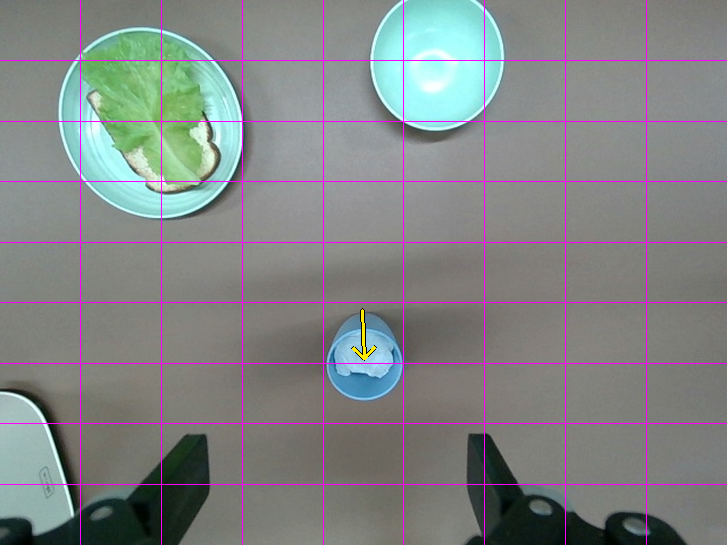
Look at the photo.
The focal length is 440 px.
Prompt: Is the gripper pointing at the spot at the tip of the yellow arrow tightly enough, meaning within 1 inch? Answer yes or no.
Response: no

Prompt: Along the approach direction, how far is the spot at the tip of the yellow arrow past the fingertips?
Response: Looks like 13.2 inches.

